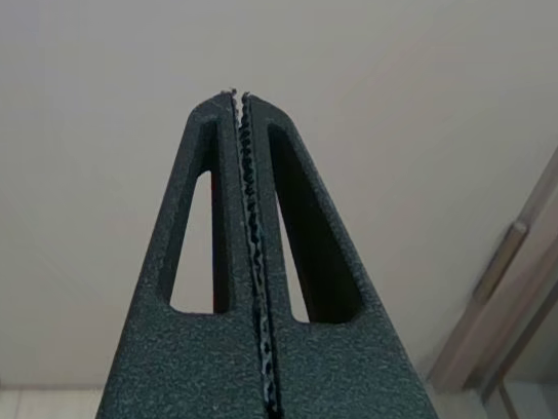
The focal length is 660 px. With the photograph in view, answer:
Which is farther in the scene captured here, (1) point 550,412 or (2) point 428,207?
(1) point 550,412

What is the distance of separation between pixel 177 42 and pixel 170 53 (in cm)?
1.2

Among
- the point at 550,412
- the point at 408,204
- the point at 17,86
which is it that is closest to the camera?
the point at 17,86

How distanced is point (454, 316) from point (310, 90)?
42.4cm

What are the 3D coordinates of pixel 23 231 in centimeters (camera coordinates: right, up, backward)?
(-26.5, -2.4, -64.8)

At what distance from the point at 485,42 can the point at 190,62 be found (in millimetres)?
254

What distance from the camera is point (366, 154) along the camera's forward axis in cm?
65.6

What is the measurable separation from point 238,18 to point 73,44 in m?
0.138

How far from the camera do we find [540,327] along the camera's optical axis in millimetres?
872

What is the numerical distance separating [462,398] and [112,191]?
2.058 feet

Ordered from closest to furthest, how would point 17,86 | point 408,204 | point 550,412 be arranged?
point 17,86
point 408,204
point 550,412

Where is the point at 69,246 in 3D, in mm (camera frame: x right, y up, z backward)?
(-223, -40, -674)

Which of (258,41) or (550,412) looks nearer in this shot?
(258,41)

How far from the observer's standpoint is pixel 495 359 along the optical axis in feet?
3.120

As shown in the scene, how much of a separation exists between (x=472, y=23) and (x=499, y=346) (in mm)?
505

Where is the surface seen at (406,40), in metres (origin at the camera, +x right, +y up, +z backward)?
(0.106, 0.144, -0.570)

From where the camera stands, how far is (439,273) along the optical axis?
0.814 m

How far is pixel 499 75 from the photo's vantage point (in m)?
0.612

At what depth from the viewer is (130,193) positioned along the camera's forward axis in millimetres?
638

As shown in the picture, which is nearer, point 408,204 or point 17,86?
point 17,86

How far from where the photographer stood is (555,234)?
767 millimetres

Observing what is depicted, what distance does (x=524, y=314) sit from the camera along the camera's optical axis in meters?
0.874

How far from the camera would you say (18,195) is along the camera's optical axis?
2.015 feet
